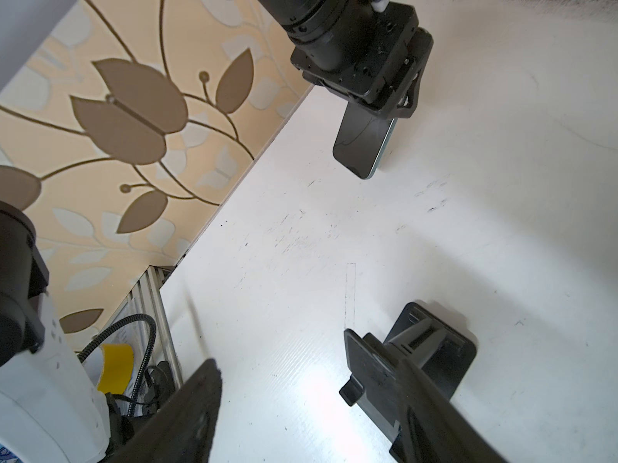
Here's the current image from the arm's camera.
What is the distance between the point at x=492, y=379 and the point at x=192, y=93, measured point to point in centimetres? Roughly is fine. Answer in JSON. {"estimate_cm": 53}
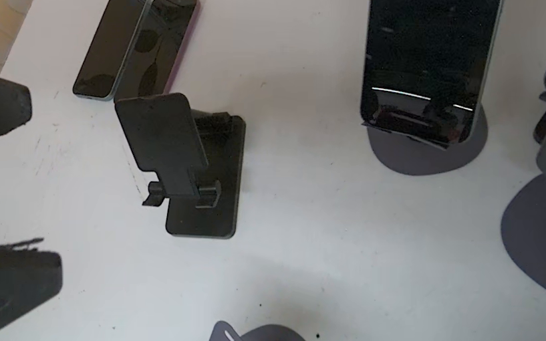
What is the distance between the point at x=269, y=261 and the point at x=450, y=232, measured point to point in centimetres? Roughly is fine. Answer in JSON. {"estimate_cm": 13}
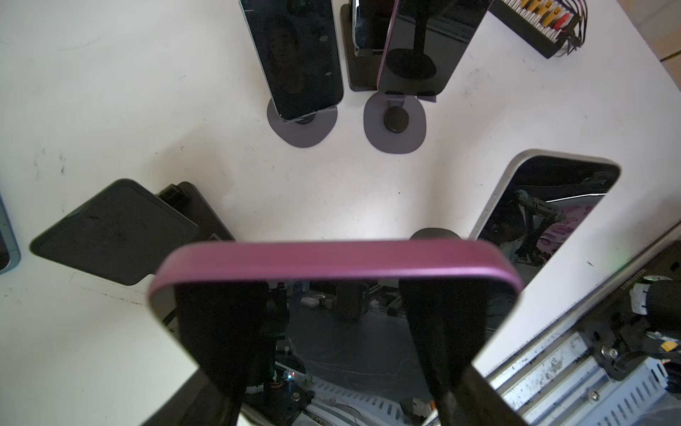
What is the distance between the point at x=543, y=207 and the point at x=520, y=386, measured point to point in centimetres? Roughly is fine. Answer in JSON. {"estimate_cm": 23}
